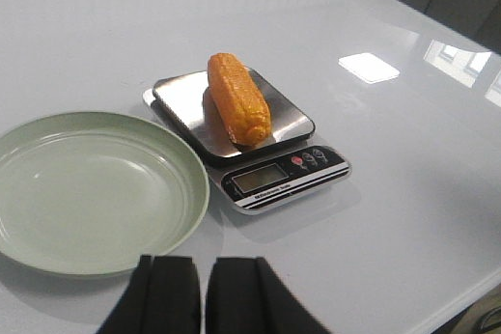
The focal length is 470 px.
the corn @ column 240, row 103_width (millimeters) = 43
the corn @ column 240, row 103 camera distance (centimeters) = 43.8
